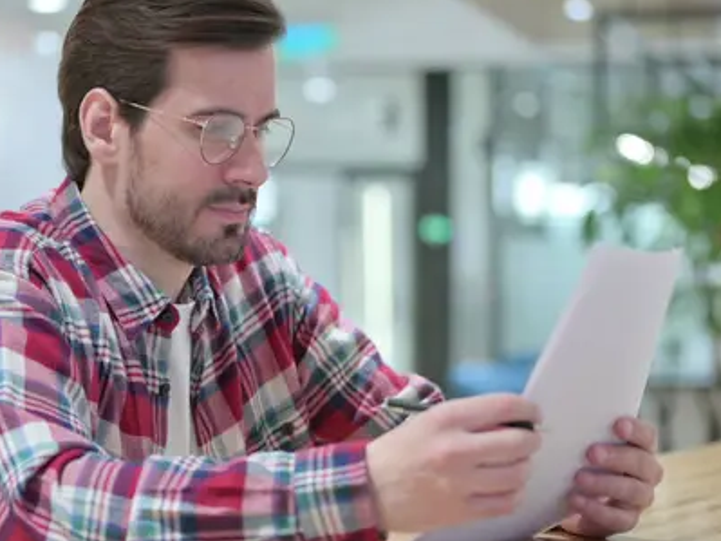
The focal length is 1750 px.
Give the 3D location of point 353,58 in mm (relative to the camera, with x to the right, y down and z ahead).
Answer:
(-49, -1413, 11706)

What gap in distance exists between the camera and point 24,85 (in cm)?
961

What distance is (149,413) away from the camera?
1540mm

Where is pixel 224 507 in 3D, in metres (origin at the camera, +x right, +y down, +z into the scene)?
(-0.10, 0.17, 1.26)

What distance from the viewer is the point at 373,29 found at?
1147cm

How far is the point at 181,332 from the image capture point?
1625 mm

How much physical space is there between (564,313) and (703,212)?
271 inches

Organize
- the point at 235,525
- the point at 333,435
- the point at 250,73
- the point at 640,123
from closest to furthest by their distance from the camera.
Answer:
the point at 235,525
the point at 250,73
the point at 333,435
the point at 640,123

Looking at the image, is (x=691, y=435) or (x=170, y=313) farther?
(x=691, y=435)

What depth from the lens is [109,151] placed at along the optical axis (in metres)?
1.62

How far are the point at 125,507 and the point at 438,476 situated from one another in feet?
0.76

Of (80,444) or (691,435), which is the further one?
(691,435)

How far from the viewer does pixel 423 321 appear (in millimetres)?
12501

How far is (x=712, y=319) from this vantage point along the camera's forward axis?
8507 millimetres

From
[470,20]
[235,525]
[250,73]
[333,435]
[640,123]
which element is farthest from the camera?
[470,20]

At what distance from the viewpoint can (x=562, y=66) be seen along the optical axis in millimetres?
11515

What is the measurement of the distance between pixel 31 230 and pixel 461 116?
10.9 meters

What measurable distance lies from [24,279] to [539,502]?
0.46 meters

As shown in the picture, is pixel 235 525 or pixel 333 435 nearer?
pixel 235 525

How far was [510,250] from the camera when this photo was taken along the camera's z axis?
12.1 m

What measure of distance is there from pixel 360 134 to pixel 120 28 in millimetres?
10819

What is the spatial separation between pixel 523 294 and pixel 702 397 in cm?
322

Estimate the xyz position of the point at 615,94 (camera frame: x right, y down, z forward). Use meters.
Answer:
(1.47, -1.01, 10.15)
